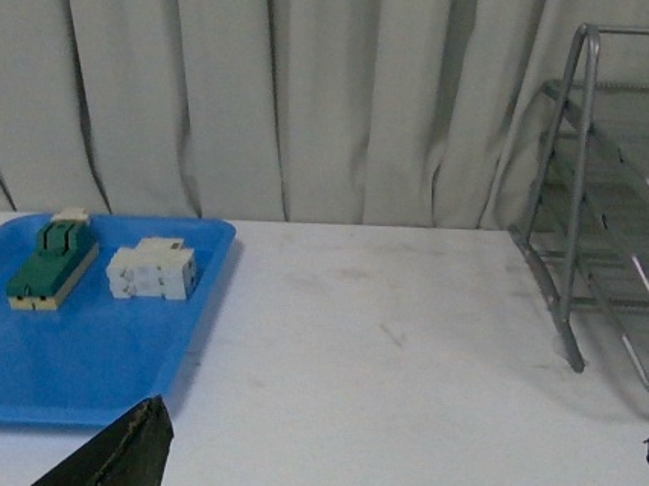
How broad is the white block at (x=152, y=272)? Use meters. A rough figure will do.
My estimate is 0.08 meters.

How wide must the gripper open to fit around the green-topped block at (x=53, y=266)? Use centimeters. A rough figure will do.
Looks like 5 centimeters.

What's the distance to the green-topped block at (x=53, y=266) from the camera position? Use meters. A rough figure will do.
I'd estimate 0.59 meters.

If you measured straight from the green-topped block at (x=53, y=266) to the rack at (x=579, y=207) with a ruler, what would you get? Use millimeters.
About 497 millimeters apart.

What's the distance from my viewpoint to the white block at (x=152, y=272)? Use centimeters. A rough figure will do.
Depth: 59 centimeters.

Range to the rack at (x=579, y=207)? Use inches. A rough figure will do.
Estimated at 21 inches.

